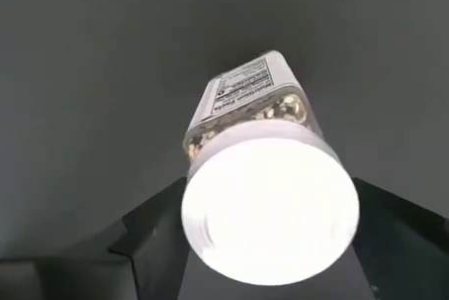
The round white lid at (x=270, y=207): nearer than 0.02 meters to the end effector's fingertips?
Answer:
Nope.
